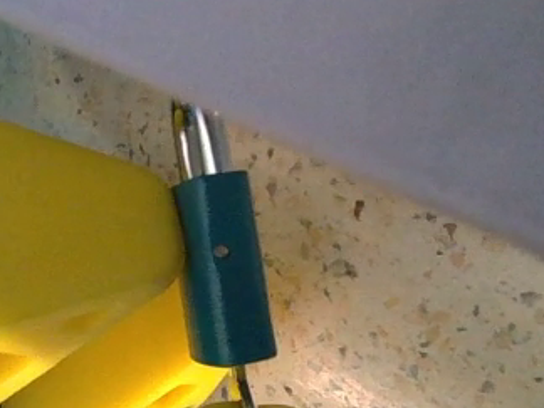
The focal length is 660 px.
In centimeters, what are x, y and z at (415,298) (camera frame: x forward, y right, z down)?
(11.8, 2.5, 1.7)

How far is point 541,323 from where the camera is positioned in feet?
0.345

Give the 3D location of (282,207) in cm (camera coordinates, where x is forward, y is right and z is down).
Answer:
(13.4, 0.2, 0.1)

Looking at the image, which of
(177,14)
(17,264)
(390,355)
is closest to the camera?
(177,14)

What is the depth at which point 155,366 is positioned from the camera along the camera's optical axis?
115 mm

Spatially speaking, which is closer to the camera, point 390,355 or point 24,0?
point 24,0

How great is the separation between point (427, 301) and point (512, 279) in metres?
0.015

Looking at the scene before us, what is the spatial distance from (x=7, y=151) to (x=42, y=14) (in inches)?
1.01

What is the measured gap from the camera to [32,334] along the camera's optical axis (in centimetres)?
7.5

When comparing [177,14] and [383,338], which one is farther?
[383,338]

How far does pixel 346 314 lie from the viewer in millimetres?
126

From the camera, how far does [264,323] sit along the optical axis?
0.087m

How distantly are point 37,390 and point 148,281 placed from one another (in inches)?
2.21

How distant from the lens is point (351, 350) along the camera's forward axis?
0.125 metres

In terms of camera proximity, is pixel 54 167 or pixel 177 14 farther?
pixel 54 167

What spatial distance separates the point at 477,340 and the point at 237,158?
6.0 cm

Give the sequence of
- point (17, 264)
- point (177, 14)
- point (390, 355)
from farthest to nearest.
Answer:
point (390, 355) > point (17, 264) > point (177, 14)

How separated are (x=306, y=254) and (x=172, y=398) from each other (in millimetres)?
38

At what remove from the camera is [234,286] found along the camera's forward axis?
0.282ft

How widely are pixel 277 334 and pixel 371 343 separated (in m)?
0.021

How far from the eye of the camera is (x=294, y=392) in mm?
134

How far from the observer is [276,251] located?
13.5 cm

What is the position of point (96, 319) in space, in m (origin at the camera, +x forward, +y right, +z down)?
(0.081, -0.022, 0.014)
